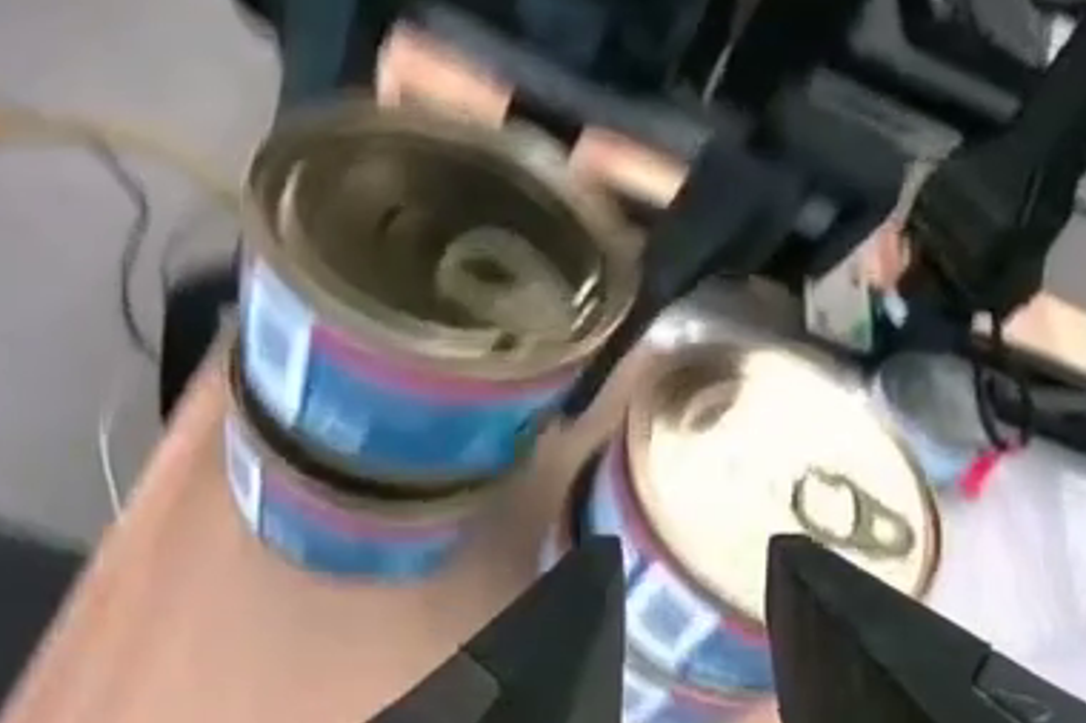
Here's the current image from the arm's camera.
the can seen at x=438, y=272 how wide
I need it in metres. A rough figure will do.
0.07 metres
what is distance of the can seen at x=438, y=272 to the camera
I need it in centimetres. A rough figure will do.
19 centimetres
